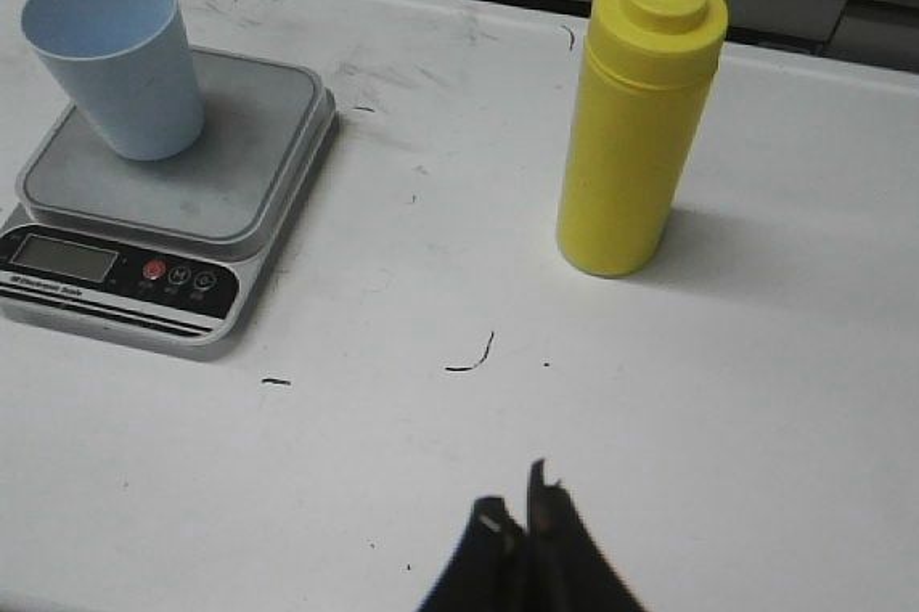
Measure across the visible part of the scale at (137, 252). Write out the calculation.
Physical size ≈ 14.9 cm
Edges: (45, 137), (275, 250)
Apparent size = √((275 − 45)² + (250 − 137)²) = 256 px
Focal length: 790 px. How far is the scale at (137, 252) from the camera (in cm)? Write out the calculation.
Depth = focal length × physical size ÷ apparent size = 790 × 14.9 ÷ 256 = 46.0 cm
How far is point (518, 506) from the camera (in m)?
0.106
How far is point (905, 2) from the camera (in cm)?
52.9
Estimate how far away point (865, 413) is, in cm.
43.5
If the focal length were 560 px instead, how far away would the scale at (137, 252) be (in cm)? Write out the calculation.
Depth = focal length × physical size ÷ apparent size = 560 × 14.9 ÷ 256 = 32.6 cm
